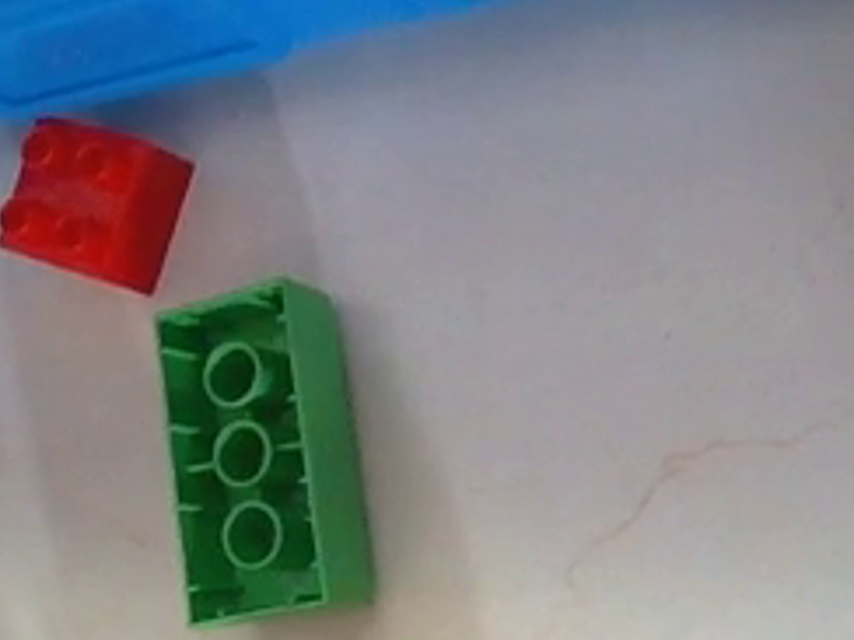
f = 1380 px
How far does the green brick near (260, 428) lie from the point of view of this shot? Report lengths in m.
Looks like 0.267 meters.
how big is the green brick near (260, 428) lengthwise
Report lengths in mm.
I'd guess 63 millimeters.
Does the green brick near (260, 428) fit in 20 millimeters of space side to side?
No
